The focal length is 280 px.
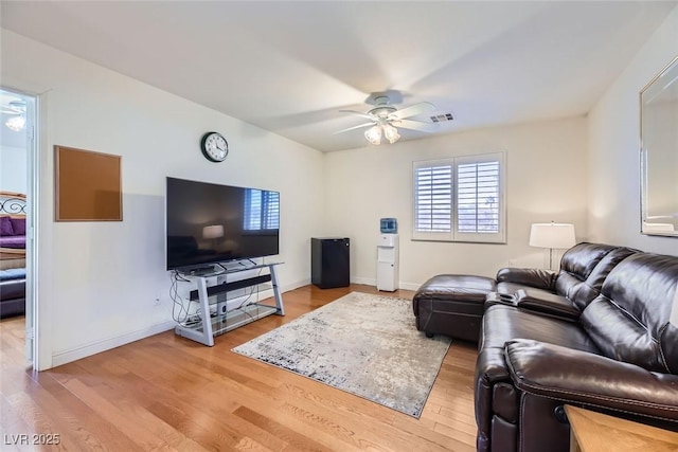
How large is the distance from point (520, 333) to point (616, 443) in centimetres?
98

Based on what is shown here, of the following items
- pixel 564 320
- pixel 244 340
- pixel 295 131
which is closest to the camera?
pixel 564 320

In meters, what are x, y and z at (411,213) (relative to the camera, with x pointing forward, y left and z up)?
(4.73, -1.22, 0.21)

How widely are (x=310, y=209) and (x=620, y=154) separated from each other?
410cm

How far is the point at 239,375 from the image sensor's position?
7.15 feet

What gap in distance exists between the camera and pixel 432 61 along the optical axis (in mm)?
2371

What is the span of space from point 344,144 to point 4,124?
205 inches

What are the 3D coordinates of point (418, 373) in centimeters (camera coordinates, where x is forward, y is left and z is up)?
(219, -62, -115)

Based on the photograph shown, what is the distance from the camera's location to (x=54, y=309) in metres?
2.29

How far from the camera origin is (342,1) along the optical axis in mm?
1726

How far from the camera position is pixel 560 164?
372 cm

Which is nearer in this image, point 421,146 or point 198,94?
point 198,94

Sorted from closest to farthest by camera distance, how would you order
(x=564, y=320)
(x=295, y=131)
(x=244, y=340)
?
(x=564, y=320)
(x=244, y=340)
(x=295, y=131)

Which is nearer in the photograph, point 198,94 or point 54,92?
point 54,92

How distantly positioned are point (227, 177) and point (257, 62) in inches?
65.0

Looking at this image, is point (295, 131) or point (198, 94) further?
point (295, 131)

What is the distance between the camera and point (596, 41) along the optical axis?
210 centimetres

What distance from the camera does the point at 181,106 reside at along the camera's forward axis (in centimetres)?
314

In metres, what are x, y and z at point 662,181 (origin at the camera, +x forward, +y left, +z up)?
(1.88, -2.16, 0.30)

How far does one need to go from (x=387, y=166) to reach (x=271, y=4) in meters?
3.43

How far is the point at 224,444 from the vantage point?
1.51 meters

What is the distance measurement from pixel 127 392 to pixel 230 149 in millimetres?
2789

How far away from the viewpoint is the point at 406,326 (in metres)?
3.11
